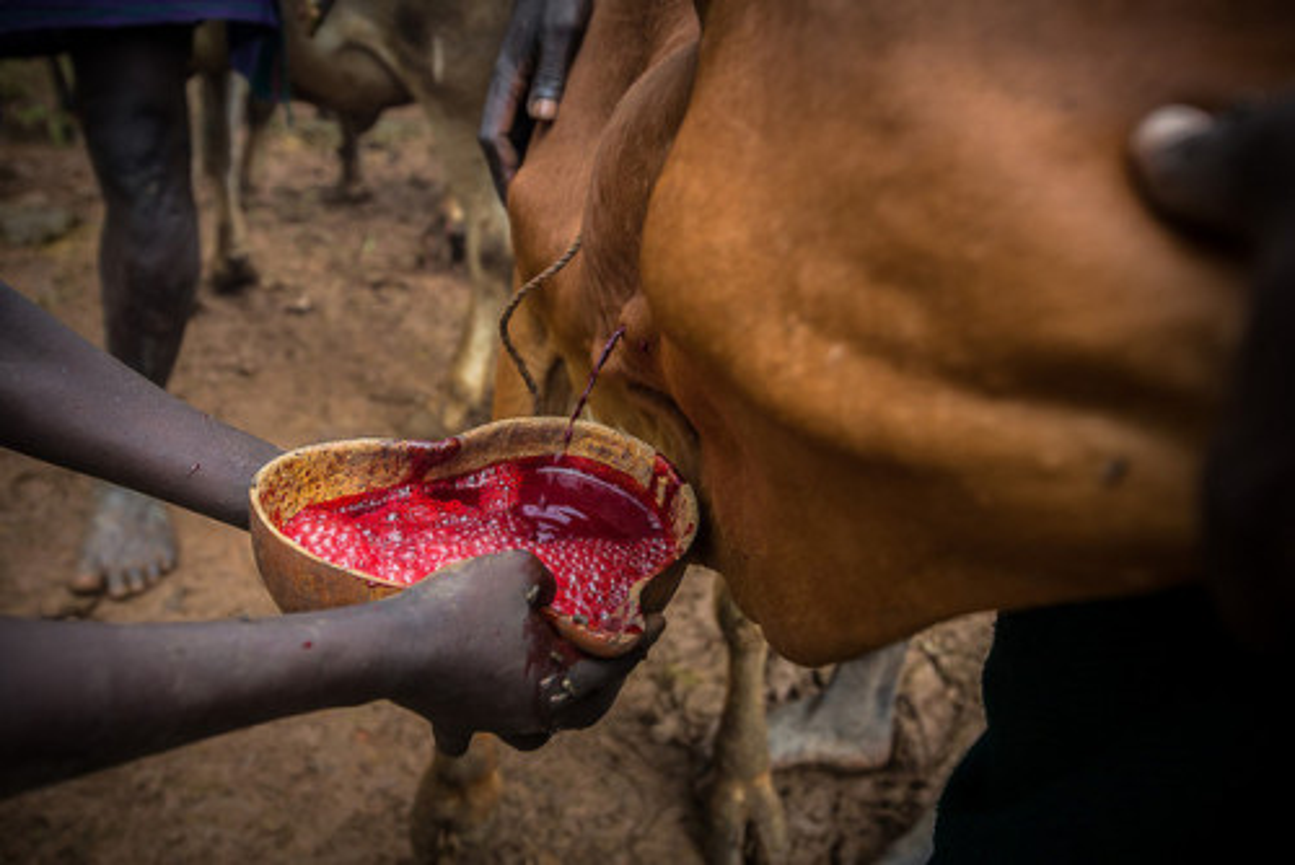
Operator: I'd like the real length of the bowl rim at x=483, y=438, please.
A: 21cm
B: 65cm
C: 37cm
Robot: A: 21cm
